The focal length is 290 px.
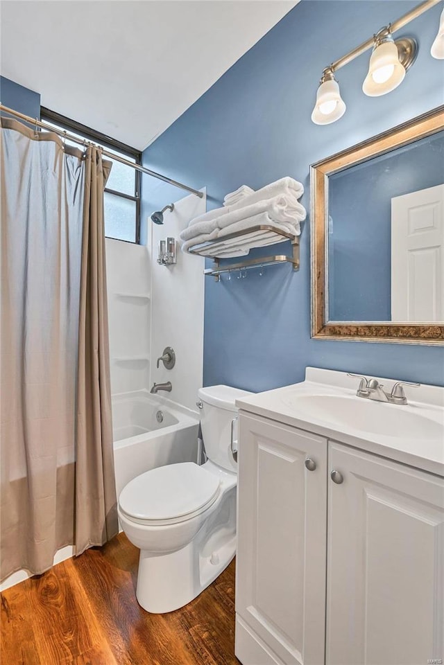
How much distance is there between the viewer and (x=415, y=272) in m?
1.07

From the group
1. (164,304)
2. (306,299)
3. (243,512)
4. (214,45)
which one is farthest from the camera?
(164,304)

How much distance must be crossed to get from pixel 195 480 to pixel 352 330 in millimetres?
982

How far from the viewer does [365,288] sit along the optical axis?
119 centimetres

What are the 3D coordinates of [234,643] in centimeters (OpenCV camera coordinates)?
(5, 116, 109)

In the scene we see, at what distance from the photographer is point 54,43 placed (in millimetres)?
1650

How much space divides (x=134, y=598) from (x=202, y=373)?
1.17 metres

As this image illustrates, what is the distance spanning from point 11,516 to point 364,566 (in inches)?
58.3

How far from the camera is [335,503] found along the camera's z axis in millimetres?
752

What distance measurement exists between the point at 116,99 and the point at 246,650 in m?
3.03

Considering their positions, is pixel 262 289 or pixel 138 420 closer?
pixel 262 289

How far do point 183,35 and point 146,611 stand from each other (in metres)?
2.79

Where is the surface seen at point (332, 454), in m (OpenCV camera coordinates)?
(0.29, 0.32, 0.76)

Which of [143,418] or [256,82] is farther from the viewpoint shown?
[143,418]

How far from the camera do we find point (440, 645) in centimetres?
60

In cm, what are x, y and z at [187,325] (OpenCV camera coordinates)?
(-25, -5, 216)

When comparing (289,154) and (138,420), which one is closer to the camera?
(289,154)

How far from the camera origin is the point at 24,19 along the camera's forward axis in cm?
152

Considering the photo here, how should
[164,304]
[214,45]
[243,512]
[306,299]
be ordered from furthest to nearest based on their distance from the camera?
[164,304]
[214,45]
[306,299]
[243,512]

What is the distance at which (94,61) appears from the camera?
69.2 inches

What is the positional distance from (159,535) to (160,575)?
0.25 meters

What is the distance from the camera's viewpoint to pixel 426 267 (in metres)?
1.04

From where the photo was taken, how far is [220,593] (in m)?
1.30
